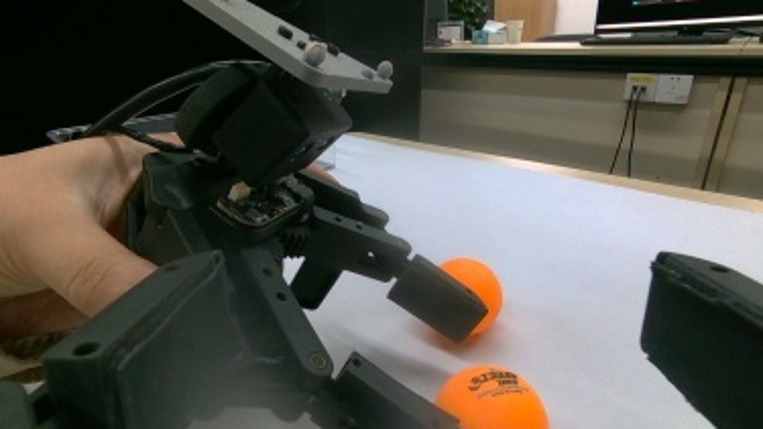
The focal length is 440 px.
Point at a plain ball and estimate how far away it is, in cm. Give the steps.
Pixel: (477, 285)
Endpoints: (463, 257), (492, 324)
Apparent size = √((492 - 463)² + (324 - 257)²) = 73 px
Real size ≈ 3.6 cm
Depth = focal length × real size / apparent size = 440 × 3.6 / 73 = 21.7 cm
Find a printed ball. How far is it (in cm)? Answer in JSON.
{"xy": [493, 417], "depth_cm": 13.6}
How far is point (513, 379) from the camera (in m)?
0.148
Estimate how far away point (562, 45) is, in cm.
144.1
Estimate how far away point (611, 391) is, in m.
0.192
